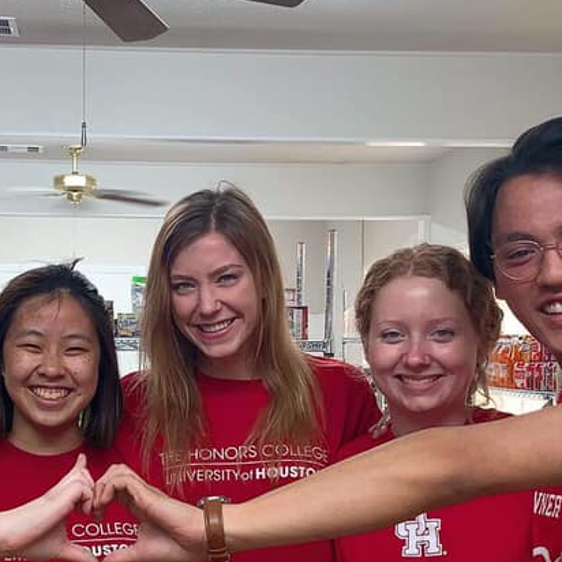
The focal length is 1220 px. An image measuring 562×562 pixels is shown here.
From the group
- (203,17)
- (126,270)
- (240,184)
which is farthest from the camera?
(126,270)

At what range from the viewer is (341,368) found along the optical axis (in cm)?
240

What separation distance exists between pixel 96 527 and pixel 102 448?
0.66 ft

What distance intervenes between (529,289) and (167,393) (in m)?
0.83

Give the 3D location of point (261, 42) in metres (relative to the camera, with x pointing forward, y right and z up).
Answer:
(6.82, -0.12, 1.30)

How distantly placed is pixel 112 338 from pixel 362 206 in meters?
8.65

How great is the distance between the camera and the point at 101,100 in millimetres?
6902

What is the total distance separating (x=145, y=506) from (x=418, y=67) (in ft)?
19.5

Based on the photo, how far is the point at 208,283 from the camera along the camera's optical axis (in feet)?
7.39

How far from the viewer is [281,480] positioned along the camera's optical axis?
7.04ft

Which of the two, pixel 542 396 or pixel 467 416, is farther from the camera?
pixel 542 396

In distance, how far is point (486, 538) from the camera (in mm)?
1911

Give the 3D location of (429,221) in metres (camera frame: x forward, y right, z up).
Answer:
(10.70, 1.26, 0.50)

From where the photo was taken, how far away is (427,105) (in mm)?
7120

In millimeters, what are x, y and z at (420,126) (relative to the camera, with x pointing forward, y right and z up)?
(7106, 780, 867)

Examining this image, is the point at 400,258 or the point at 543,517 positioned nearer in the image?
the point at 543,517

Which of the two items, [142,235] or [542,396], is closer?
[542,396]

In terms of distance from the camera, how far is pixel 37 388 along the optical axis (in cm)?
207

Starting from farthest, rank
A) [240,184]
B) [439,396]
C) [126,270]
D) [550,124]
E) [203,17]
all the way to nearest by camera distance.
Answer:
[126,270]
[240,184]
[203,17]
[439,396]
[550,124]

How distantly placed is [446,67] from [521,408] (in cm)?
272

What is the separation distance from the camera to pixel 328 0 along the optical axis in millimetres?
5985

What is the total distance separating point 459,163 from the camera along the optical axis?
990cm

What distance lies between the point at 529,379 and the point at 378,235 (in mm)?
6175
